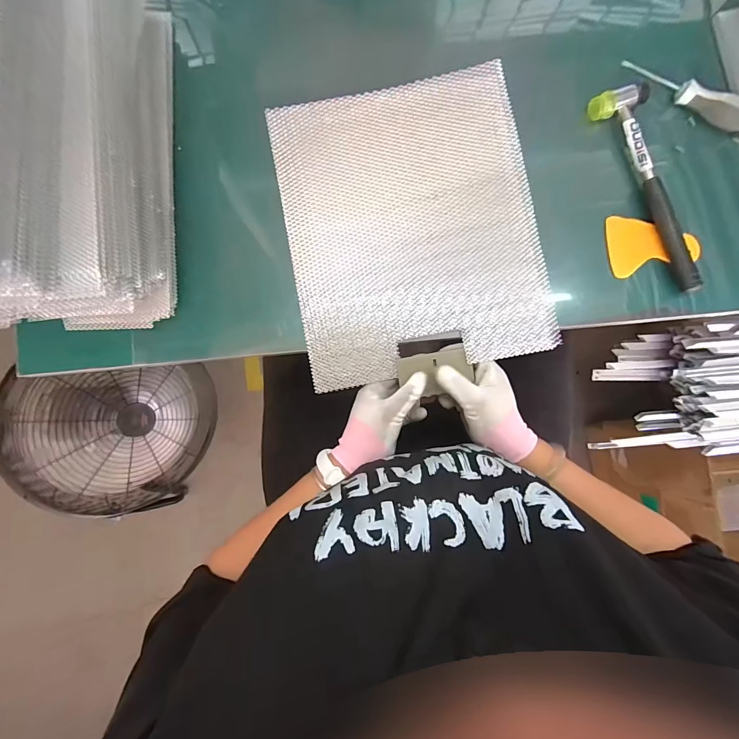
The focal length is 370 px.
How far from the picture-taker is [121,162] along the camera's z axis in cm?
34.0

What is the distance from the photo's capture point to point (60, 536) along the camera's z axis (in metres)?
1.432

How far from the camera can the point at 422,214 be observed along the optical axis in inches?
16.62

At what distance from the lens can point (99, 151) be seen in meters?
0.315

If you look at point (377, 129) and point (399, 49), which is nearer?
point (377, 129)

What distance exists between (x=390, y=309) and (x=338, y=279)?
6.9 cm

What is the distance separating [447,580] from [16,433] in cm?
87.3

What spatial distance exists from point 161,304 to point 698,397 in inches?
29.02

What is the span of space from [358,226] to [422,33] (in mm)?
371

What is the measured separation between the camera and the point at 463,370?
42.1 centimetres

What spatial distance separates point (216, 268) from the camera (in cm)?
69.8

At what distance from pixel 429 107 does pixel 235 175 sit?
1.302 feet

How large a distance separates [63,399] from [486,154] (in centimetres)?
89.3

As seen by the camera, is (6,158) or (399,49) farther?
(399,49)

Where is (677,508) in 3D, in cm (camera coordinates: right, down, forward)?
(60.1, 27.2, 72.4)

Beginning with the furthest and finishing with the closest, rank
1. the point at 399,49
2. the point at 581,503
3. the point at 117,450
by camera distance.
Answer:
the point at 117,450, the point at 399,49, the point at 581,503

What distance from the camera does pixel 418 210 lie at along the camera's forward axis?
423mm

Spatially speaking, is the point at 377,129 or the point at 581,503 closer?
the point at 581,503

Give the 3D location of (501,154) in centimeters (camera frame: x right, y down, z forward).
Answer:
(14.8, -24.2, 41.6)

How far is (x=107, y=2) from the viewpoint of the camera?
0.331 metres

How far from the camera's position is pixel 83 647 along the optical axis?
139.3cm

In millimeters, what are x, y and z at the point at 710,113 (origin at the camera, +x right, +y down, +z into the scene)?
(393, -296, 428)

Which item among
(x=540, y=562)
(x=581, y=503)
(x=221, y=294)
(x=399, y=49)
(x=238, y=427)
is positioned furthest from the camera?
(x=238, y=427)
